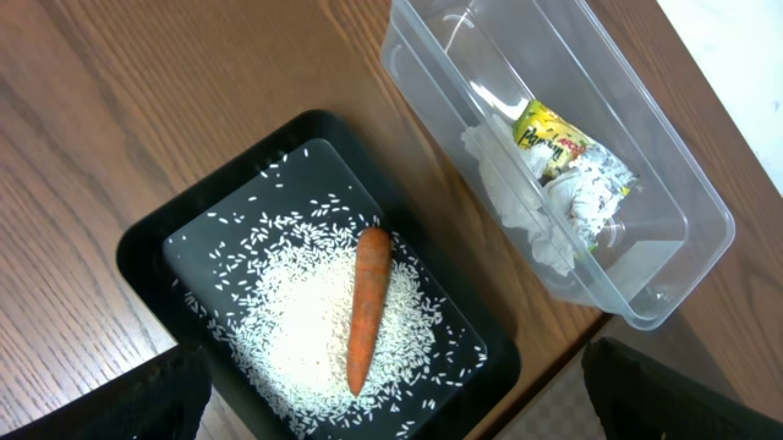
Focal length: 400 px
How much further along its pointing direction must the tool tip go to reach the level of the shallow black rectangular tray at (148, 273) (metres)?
0.171 metres
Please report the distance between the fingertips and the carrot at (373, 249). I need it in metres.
0.216 metres
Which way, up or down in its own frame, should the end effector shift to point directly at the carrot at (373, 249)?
down
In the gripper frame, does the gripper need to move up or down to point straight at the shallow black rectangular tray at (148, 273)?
down
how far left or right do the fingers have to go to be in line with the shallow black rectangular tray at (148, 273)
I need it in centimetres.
left 17.9 centimetres
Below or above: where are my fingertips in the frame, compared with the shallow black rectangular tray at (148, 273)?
below
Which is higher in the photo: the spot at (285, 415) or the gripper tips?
the gripper tips
